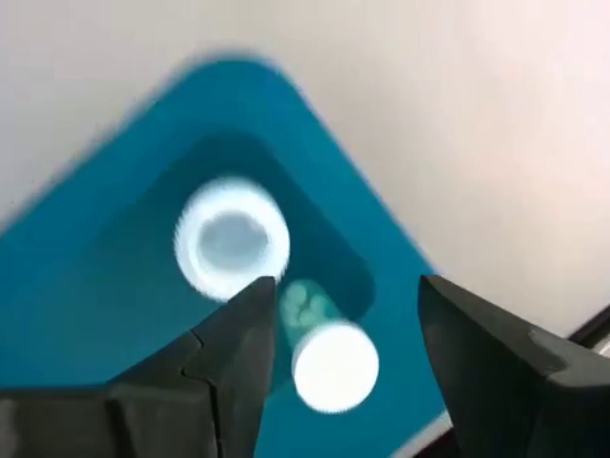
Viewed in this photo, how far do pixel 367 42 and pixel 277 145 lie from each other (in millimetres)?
61

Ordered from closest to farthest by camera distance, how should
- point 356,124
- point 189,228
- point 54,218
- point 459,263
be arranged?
point 189,228, point 54,218, point 356,124, point 459,263

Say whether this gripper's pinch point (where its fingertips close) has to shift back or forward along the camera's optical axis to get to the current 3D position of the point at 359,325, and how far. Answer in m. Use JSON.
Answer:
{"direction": "forward", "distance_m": 0.085}

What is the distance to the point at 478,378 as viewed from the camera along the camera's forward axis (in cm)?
7.8

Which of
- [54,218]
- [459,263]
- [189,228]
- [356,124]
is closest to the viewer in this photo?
[189,228]

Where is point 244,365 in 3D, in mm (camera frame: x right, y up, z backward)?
(-11, -24, -74)

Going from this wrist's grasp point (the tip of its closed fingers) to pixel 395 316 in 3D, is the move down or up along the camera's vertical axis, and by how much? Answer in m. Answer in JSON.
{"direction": "down", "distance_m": 0.023}

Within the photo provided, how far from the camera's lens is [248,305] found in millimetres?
88

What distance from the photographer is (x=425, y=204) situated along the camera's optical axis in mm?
198

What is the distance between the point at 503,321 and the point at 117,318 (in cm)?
15.2

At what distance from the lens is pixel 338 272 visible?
188 millimetres

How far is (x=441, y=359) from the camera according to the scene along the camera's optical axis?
0.095 meters

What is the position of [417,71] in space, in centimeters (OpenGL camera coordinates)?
(5.1, 7.1, -18.6)

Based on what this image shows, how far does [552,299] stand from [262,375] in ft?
0.645

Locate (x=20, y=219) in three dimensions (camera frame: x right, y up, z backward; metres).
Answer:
(-0.111, 0.004, -0.163)

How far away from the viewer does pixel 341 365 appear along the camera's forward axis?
130mm

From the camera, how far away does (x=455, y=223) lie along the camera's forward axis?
203 mm

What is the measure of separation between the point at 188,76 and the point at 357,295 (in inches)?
4.67

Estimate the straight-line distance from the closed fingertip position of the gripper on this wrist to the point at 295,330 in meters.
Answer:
0.083

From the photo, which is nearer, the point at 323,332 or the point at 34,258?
the point at 323,332

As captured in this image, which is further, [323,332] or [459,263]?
[459,263]

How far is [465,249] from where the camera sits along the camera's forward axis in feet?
0.677

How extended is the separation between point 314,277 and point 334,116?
72 millimetres

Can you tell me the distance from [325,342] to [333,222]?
66 mm

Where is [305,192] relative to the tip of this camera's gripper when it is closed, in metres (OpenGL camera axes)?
(-0.013, 0.033, -0.069)

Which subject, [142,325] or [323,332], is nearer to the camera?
[323,332]

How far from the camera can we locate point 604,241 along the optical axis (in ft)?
0.721
